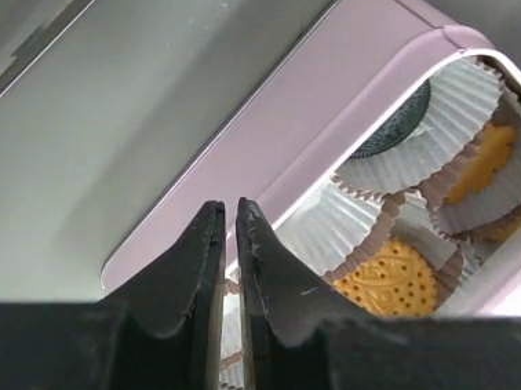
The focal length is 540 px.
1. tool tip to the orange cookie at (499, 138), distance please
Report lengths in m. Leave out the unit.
0.131
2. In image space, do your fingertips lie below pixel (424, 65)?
yes
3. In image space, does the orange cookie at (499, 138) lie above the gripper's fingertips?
yes
